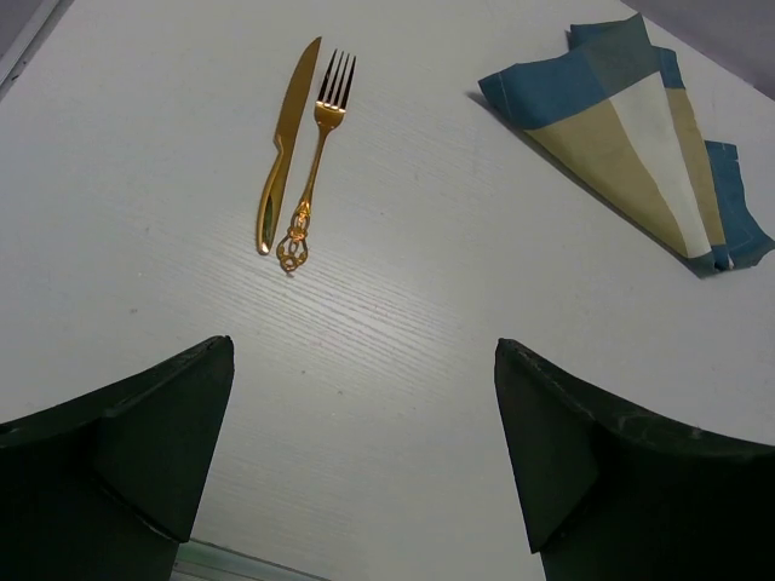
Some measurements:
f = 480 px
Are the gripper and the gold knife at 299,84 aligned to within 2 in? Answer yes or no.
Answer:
No
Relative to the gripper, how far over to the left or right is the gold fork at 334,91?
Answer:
0.037 m to the left to line up with the gold fork at 334,91.
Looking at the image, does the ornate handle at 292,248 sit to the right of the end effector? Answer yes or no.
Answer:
No
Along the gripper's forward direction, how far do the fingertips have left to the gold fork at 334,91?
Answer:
0.341 m or so.
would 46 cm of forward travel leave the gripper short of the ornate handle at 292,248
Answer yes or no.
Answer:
No
